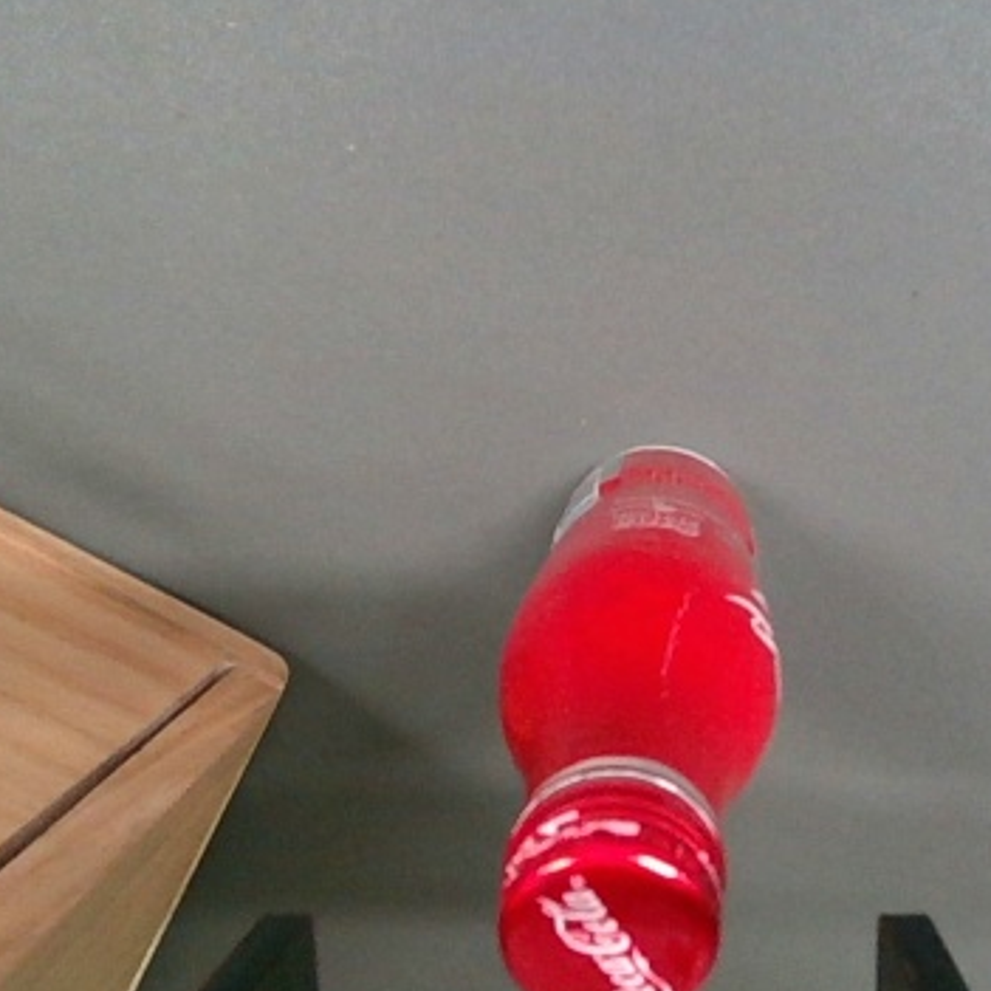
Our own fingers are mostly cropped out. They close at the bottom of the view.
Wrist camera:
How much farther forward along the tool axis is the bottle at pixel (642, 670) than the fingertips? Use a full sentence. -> The fingertips would draw even with the bottle at pixel (642, 670) after a forward move of 2.2 cm.
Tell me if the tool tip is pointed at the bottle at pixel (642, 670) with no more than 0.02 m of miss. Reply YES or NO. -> NO
